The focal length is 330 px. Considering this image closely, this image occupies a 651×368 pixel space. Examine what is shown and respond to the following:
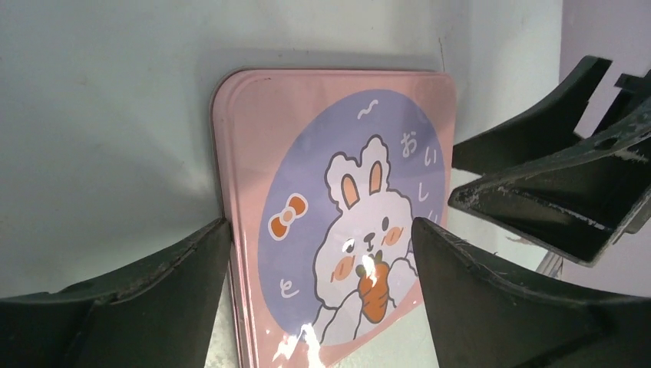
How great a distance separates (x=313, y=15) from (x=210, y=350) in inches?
6.83

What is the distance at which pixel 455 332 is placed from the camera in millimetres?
100

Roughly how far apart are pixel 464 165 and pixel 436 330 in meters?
0.174

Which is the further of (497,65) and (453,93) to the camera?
(497,65)

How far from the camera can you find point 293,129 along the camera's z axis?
15.7 cm

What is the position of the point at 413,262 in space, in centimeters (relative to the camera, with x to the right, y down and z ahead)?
(6.5, 5.9, 25.0)

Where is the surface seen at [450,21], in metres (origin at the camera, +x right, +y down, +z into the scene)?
(0.088, -0.118, 0.235)

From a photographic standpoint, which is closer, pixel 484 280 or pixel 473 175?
pixel 484 280

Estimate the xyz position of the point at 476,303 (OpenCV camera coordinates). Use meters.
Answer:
(0.039, 0.031, 0.087)

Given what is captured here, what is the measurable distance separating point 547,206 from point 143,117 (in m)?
0.205

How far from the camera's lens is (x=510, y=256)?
0.427 meters

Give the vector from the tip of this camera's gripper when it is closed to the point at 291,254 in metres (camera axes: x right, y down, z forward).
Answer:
(-0.017, 0.018, 0.023)

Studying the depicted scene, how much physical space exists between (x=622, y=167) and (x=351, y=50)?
151 millimetres

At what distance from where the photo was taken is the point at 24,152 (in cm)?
10.4

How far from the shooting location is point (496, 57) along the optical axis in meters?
0.290

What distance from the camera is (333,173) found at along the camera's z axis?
18.0cm

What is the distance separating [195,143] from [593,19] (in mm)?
480

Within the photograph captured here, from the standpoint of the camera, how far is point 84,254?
0.394 feet

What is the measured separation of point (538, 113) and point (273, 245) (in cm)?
20.9

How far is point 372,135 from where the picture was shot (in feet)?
0.634

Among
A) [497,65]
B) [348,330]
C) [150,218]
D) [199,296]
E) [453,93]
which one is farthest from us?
[497,65]

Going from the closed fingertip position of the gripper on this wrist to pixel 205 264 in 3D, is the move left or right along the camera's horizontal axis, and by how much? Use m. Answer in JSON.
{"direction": "left", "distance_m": 0.039}

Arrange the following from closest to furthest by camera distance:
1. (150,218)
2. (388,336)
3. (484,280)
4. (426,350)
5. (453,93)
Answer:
(484,280) → (150,218) → (453,93) → (388,336) → (426,350)

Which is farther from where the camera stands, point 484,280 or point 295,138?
point 295,138

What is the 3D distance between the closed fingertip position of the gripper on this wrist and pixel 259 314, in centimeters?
6.0

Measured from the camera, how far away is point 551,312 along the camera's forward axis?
2.27 inches

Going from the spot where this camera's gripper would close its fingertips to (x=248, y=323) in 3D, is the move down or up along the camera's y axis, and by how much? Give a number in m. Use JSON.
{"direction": "down", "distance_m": 0.052}
